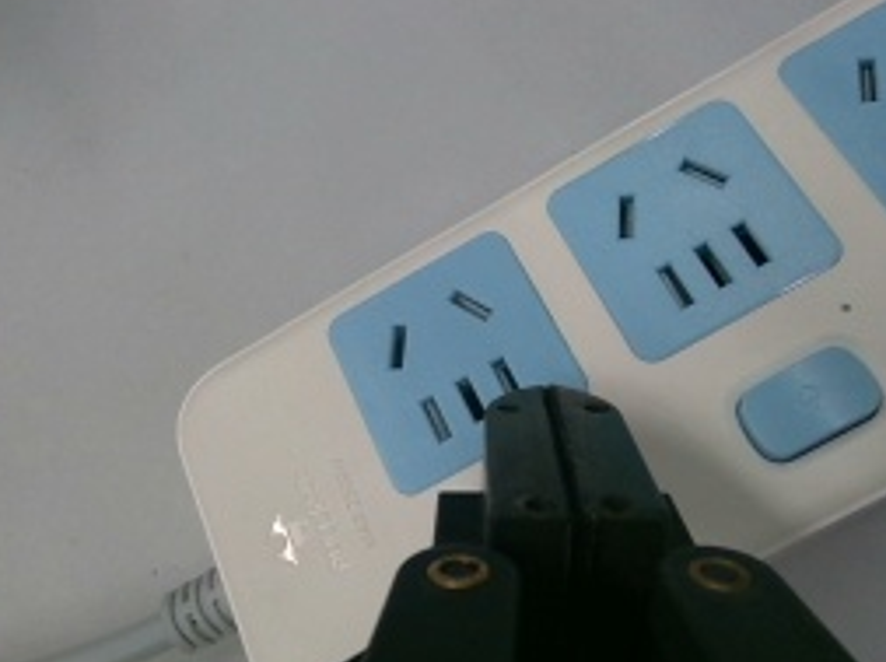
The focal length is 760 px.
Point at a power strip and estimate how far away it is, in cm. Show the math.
Position in the image: (870, 253)
Edge pixels: (618, 135), (818, 528)
Apparent span = √((818 − 618)² + (528 − 135)²) = 441 px
True span ≈ 6.9 cm
Depth = focal length × true span ÷ apparent span = 760 × 6.9 ÷ 441 = 11.9 cm
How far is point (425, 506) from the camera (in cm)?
11.7
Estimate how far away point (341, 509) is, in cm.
12.1
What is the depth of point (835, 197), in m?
0.11
